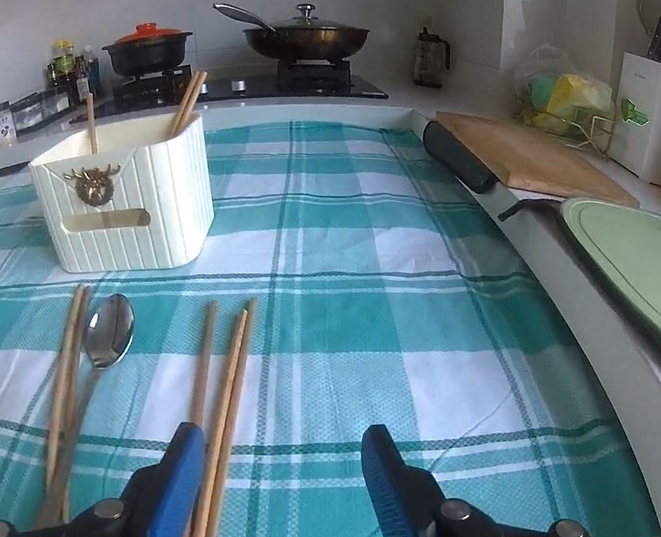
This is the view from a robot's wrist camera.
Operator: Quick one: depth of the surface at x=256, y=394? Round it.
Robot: 25 centimetres
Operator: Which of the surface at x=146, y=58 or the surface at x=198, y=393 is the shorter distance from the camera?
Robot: the surface at x=198, y=393
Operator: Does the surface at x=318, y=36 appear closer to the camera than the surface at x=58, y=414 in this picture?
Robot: no
